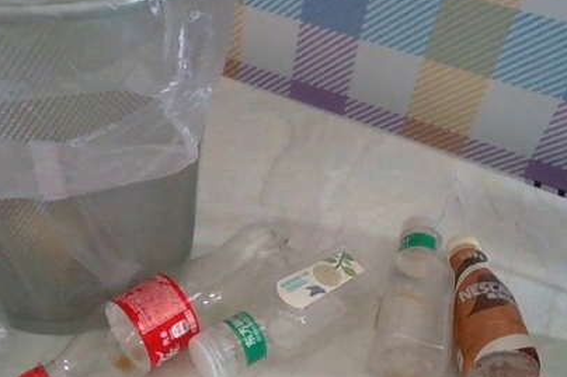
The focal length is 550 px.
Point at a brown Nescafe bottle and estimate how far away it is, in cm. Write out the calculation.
Position in the image: (496, 355)
Edges: (453, 326), (516, 301)
Apparent span = sqrt((516 - 453)^2 + (326 - 301)^2) = 68 px
Real span: about 5.4 cm
Distance from the camera = focal length * real span / apparent span = 550 * 5.4 / 68 = 43.7 cm
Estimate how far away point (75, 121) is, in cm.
29.0
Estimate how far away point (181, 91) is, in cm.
29.4
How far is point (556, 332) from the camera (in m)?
0.501
